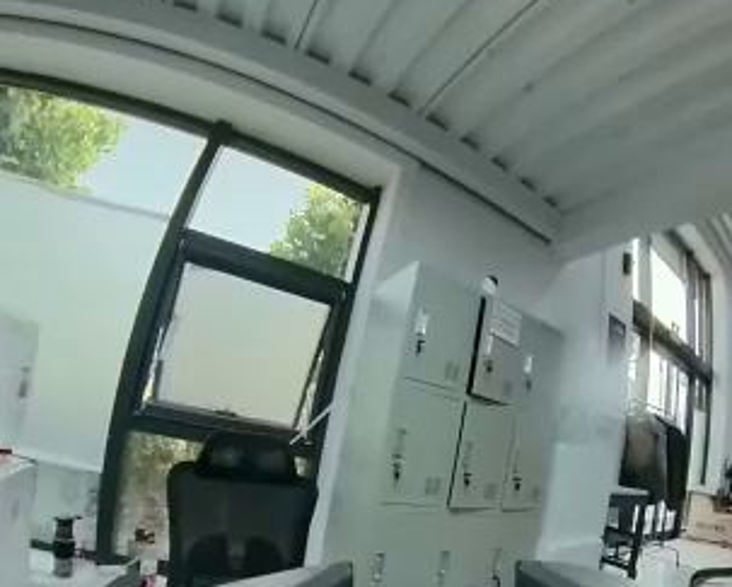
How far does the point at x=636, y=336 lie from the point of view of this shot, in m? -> 3.226m
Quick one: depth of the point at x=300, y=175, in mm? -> 2125mm
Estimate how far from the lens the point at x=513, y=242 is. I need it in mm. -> 2237mm
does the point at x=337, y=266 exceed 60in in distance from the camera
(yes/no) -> yes
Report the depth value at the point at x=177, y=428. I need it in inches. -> 58.5in
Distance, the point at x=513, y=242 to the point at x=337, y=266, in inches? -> 43.6in
